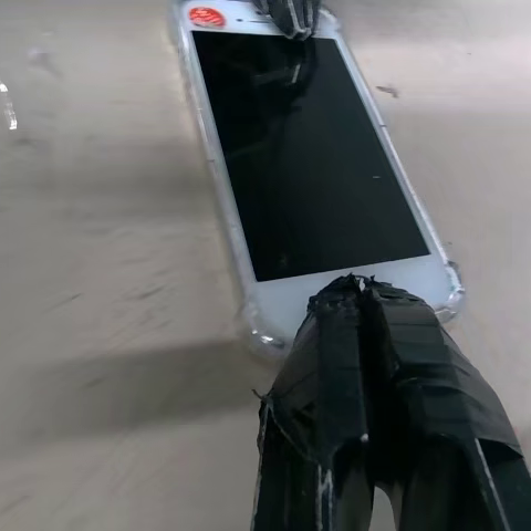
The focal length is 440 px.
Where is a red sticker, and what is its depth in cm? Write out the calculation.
Position in the image: (204, 17)
Opposite edges: (188, 15), (224, 18)
Span in the image = sqrt((224 - 188)**2 + (18 - 15)**2) = 36 px
Real span ~ 1.1 cm
Depth = focal length * real span / span in the image = 440 * 1.1 / 36 = 13.4 cm
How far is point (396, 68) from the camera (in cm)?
16.4
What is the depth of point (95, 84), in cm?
12.1
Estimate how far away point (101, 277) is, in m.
0.098
